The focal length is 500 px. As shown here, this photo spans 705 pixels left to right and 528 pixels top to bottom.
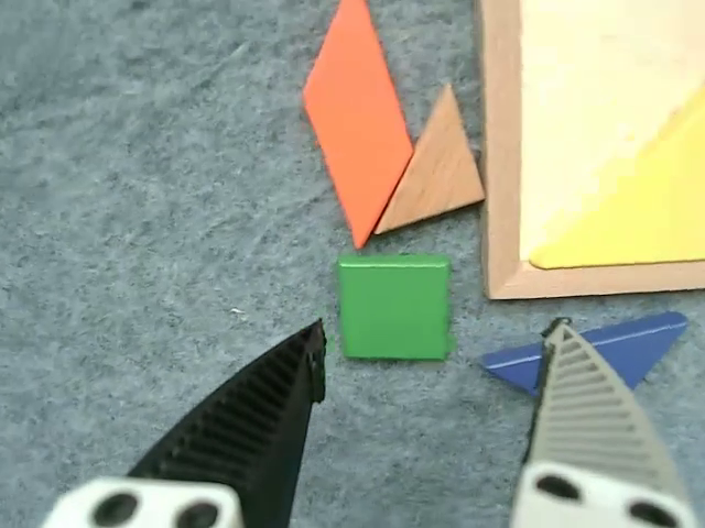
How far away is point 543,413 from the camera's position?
90mm

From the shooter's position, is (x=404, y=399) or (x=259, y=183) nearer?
(x=259, y=183)

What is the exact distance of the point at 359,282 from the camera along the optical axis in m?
0.16

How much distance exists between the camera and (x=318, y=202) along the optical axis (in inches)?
6.23

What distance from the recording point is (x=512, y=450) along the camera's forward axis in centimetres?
18.7

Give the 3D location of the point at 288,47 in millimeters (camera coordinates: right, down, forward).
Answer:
(-18, -62, 143)

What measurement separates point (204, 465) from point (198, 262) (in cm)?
9.6

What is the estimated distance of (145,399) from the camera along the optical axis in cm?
18.8

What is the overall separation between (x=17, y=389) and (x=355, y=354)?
131 mm

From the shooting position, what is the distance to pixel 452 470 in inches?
7.54

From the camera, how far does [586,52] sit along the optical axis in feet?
0.45

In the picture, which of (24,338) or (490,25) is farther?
(24,338)

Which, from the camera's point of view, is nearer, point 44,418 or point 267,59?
point 267,59

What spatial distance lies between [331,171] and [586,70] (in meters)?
0.08

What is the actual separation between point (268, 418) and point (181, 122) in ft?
0.33

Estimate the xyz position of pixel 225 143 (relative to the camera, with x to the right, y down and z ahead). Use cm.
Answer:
(-3.9, -3.7, 15.3)

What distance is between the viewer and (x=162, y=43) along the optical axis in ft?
0.47
